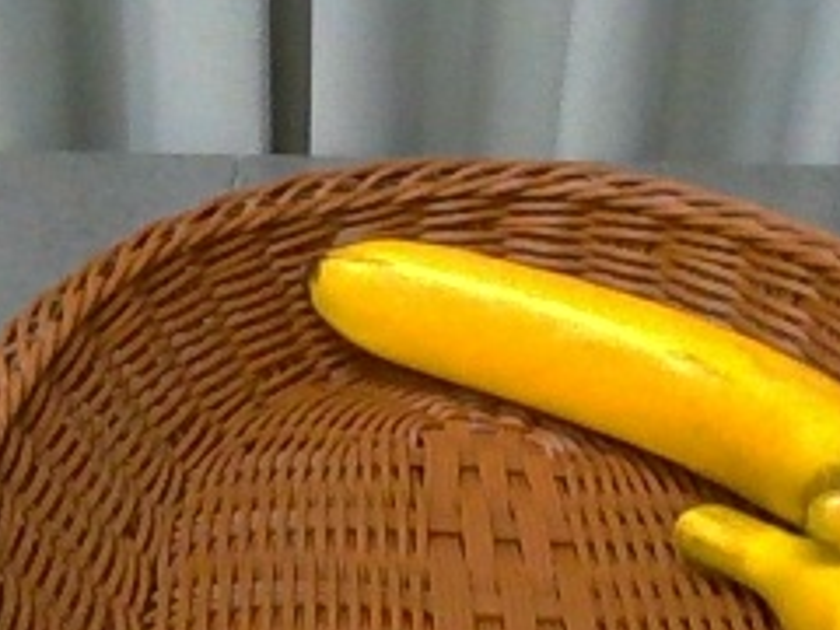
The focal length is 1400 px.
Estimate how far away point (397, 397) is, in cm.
42.3
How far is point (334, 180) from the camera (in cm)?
43.4
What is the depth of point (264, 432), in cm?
40.6
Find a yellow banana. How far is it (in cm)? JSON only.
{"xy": [624, 365], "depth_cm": 37.7}
